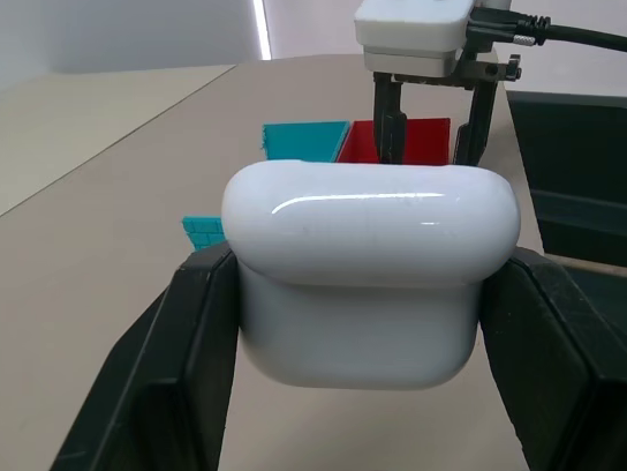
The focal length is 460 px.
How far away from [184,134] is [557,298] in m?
0.44

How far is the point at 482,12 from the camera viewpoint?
0.19m

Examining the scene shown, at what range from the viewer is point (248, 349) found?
94 millimetres

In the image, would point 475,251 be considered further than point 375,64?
No

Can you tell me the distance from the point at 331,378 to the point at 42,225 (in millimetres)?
314

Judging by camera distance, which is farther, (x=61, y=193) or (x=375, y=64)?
(x=61, y=193)

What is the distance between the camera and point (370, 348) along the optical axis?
0.289ft

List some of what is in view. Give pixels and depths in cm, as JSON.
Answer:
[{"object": "white case", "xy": [370, 270], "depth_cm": 7.4}]

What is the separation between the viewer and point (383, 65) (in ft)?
0.67

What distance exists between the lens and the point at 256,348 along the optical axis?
0.09 meters

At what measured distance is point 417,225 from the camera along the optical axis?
0.07m

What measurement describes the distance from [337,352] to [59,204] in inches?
13.38

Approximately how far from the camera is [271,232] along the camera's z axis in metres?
0.07

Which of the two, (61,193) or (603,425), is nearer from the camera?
(603,425)

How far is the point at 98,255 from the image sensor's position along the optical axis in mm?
286

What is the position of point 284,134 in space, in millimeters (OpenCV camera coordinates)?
(-22, -78, 350)

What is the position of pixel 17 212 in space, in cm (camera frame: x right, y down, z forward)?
(-23.1, -1.8, 35.2)

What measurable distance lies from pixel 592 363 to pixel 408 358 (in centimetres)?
3.5
